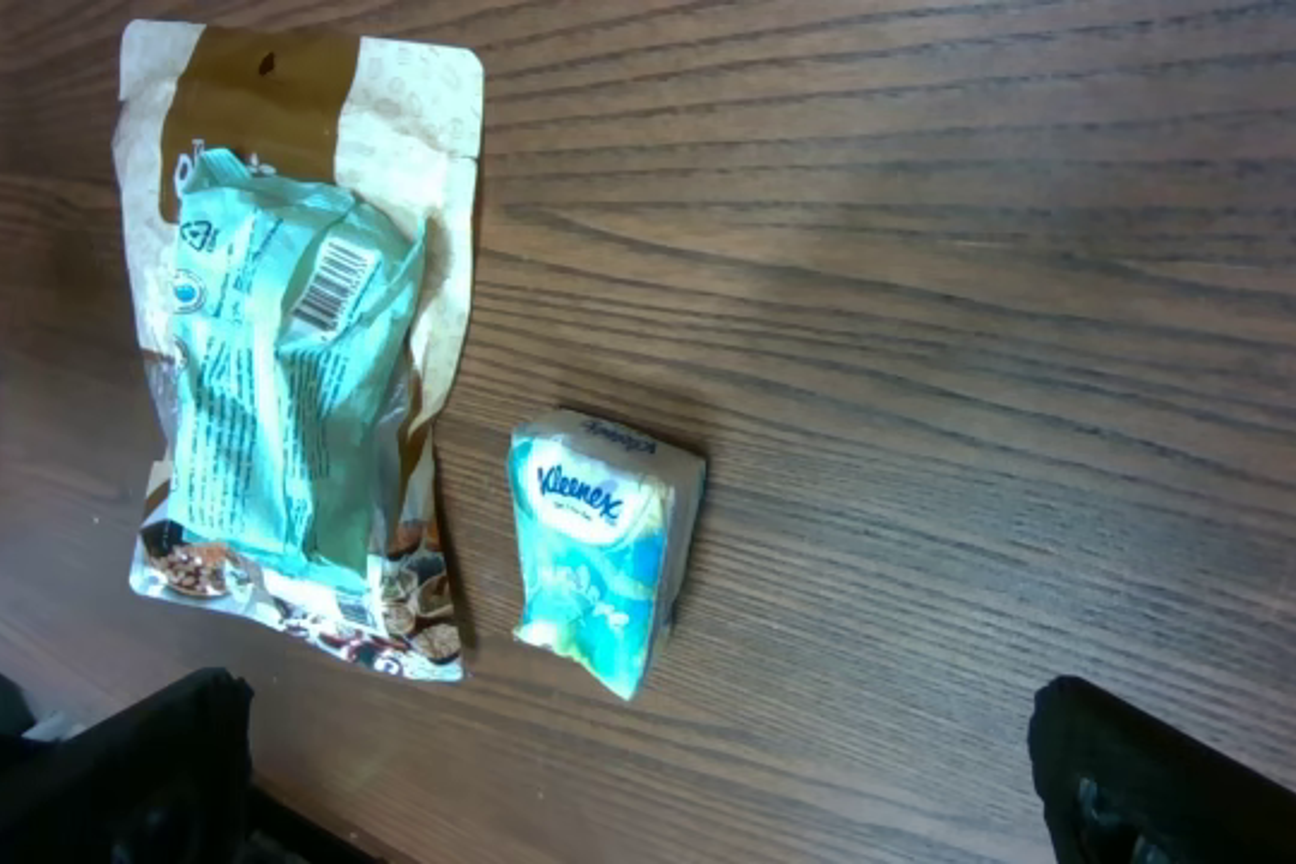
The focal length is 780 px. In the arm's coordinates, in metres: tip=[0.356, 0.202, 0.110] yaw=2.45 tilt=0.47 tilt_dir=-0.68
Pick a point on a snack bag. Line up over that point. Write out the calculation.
Snack bag: at (296, 142)
Where the gripper would land: (882, 392)
Gap right in the picture ≈ -0.176 m
Gap up in the picture ≈ 0.051 m
Picture right, in the arm's axes = (cos(yaw), sin(yaw)) = (cos(2.45), sin(2.45)) = (-0.770, 0.638)
Picture up, in the arm's axes = (-sin(yaw), cos(yaw)) = (-0.638, -0.770)
Move = gap right × picture right + gap up × picture up = -0.176 × (-0.770, 0.638) + 0.051 × (-0.638, -0.770) = (0.103, -0.152) m
Target = tip + move = (0.356, 0.202) + (0.103, -0.152) = (0.459, 0.050) m
Length of the move = √(0.103² + (-0.152)²) = 0.184 m
Lined up already (within 0.02 m)? 0.184 ≥ 0.02, so no
